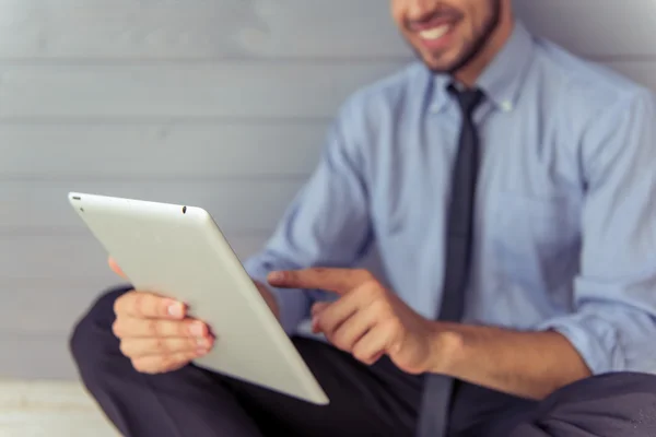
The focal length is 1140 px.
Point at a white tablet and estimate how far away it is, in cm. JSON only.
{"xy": [202, 286], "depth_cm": 102.8}
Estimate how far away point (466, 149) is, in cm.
130.9
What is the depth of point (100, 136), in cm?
149.3
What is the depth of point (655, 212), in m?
1.206
